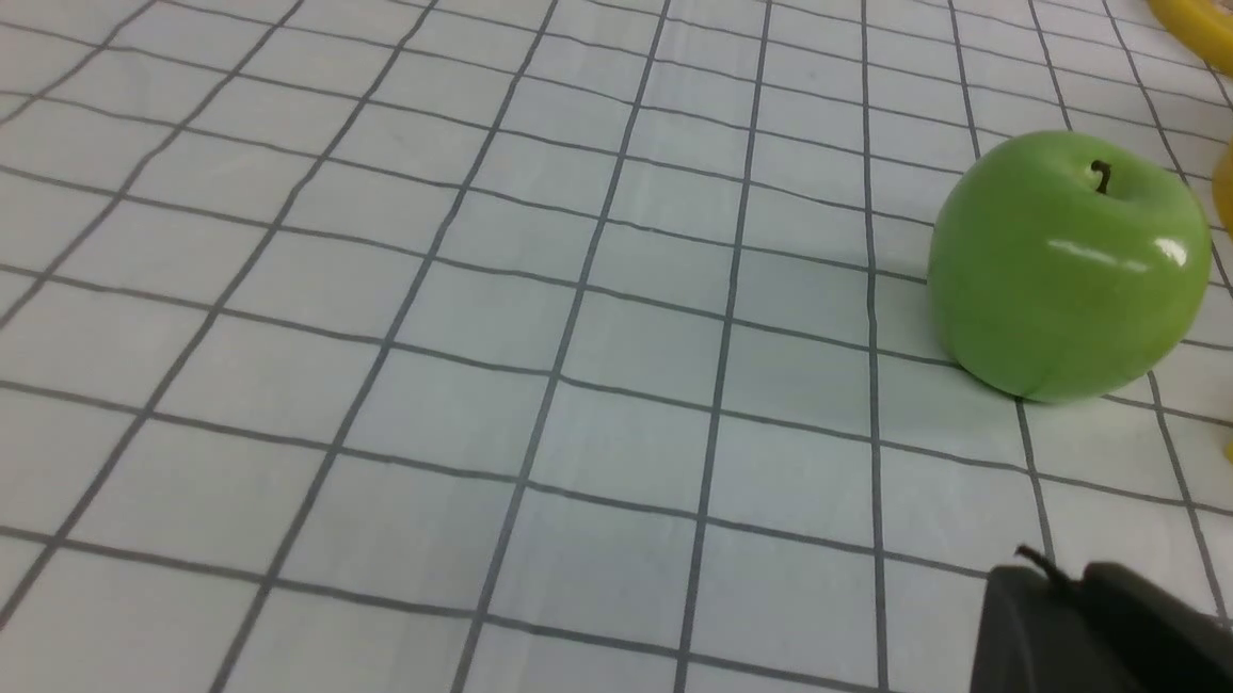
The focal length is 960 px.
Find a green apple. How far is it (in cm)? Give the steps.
Location: (1069, 248)
Edges: (942, 210), (1185, 331)
Size in the image = sqrt((1185 - 942)^2 + (331 - 210)^2) = 271 px
Physical size ≈ 7.6 cm
Depth = focal length * physical size / size in the image = 960 * 7.6 / 271 = 26.9 cm
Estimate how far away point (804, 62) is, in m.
0.432
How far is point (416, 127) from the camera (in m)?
0.343
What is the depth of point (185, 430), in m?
0.240
